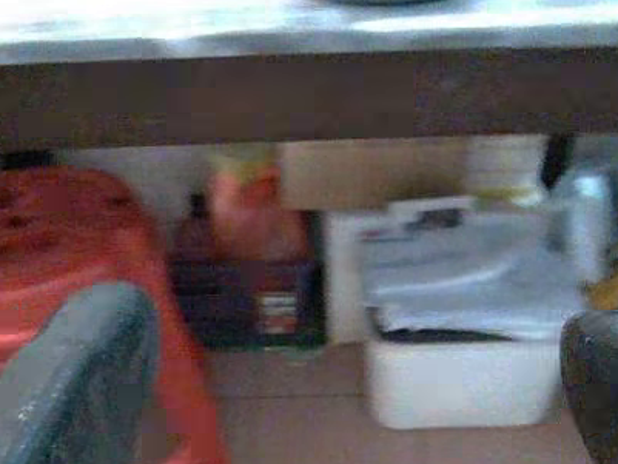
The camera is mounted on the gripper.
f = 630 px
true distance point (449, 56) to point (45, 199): 58.9 centimeters
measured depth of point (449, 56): 45.7 centimeters
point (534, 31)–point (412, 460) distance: 73.7 centimeters
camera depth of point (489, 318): 89.0 centimeters
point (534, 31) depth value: 44.2 centimeters
